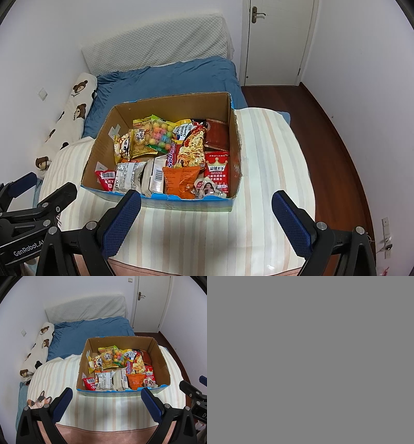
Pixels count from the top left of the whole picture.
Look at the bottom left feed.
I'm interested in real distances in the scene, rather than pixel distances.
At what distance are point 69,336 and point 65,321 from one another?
1.429 feet

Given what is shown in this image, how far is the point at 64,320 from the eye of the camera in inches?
47.87

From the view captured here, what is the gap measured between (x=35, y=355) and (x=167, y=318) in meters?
2.394

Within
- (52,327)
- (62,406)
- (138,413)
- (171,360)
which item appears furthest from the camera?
(52,327)

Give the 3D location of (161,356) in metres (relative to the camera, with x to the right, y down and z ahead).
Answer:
(0.229, -0.017, 0.276)

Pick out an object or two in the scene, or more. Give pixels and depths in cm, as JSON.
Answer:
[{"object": "open cardboard box", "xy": [160, 360], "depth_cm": 28.3}, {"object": "blue duvet", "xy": [90, 333], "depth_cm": 106.3}, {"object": "white headboard cushion", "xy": [86, 308], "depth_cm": 111.0}, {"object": "red packet", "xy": [89, 382], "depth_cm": 28.8}, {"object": "striped blanket", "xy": [57, 374], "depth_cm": 35.7}, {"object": "candy-ball bag", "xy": [118, 356], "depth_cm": 35.4}]

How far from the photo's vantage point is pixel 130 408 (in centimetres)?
26.7

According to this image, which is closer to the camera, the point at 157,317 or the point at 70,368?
the point at 70,368

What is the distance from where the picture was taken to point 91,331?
3.573 feet

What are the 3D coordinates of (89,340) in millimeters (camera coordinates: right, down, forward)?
(-63, -88, 374)

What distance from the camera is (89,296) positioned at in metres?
0.954

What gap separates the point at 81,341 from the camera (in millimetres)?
978

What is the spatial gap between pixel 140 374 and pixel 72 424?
337mm

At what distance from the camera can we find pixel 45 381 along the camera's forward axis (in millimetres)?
338

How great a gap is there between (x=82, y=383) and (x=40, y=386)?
9.86 inches

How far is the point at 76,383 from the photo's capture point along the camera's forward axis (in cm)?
33.8

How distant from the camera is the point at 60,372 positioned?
363 millimetres

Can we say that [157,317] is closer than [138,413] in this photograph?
No
